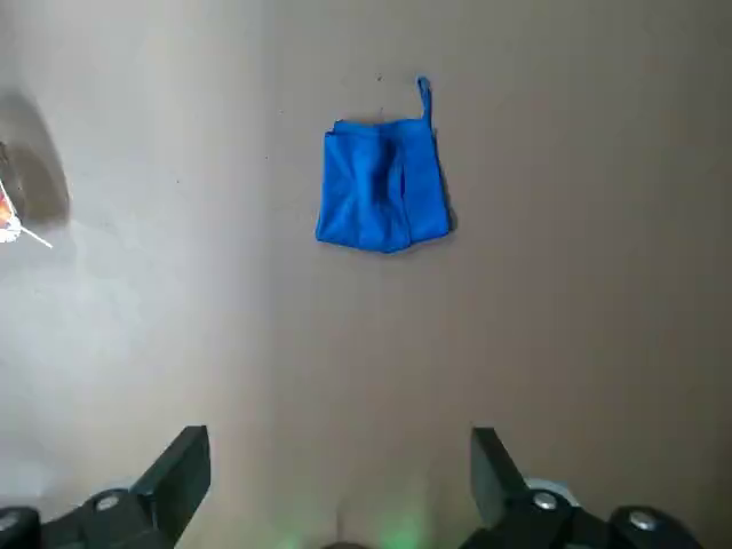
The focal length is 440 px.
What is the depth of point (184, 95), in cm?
51.8
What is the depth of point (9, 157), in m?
0.54
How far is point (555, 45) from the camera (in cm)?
50.5
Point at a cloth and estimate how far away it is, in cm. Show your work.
Position in the image: (382, 205)
Edges: (324, 176), (437, 160)
Apparent size = √((437 - 324)² + (176 - 160)²) = 114 px
Physical size ≈ 13.7 cm
Distance from the camera = focal length × physical size / apparent size = 440 × 13.7 / 114 = 52.9 cm
